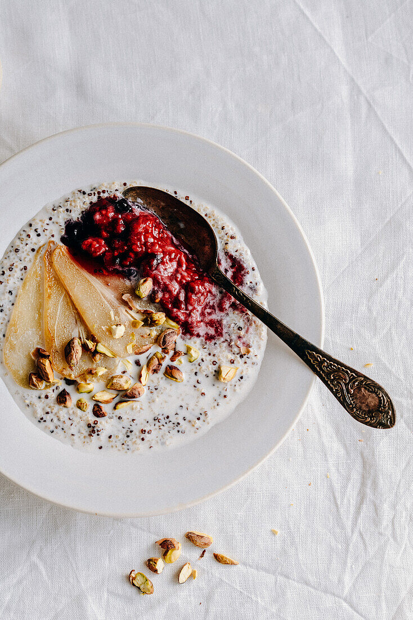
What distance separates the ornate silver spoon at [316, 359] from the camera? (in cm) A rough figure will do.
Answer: Roughly 41 centimetres
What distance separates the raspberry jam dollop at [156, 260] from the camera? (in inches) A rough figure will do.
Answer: Roughly 17 inches
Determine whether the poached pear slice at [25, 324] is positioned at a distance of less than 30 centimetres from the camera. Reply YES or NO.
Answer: NO
